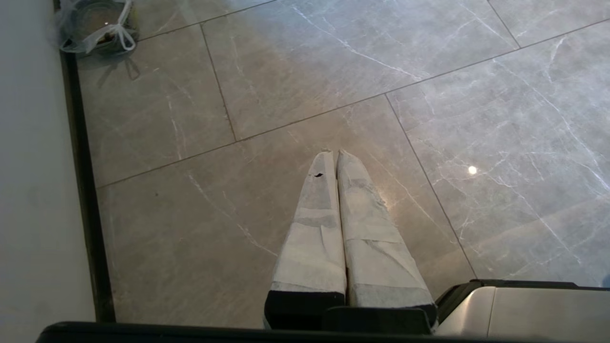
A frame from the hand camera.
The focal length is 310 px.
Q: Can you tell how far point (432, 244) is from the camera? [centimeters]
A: Looks like 70.0 centimeters.
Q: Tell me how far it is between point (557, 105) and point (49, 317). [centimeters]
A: About 121.0 centimeters, straight-line.
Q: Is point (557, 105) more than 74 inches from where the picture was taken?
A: no
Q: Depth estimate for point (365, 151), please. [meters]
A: It's about 0.773 meters away.
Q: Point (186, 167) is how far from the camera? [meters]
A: Estimated at 0.771 meters.
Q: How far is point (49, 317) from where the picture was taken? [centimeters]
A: Estimated at 53.1 centimeters.
